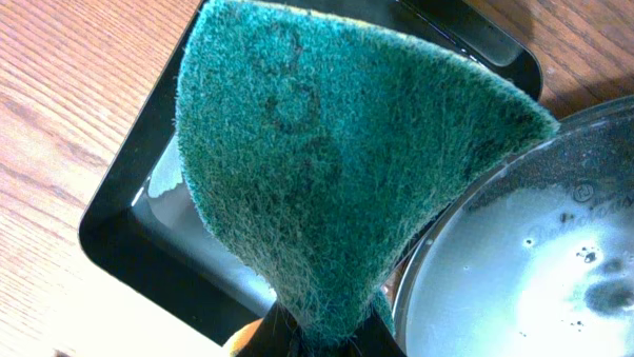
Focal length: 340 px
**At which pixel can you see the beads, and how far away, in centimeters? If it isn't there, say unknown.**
unknown

**How far is the point at (554,195) from where the picture was taken? Tell me briefly.**
22.8 cm.

**Which is closer to the camera if you compare the black rectangular tray at (131,224) and the point at (582,5)? Tell me briefly. If it isn't there, say unknown.**
Looks like the point at (582,5).

**What distance separates the point at (541,299) from the camera? Tell me briefly.**
Looks like 25.0 cm.

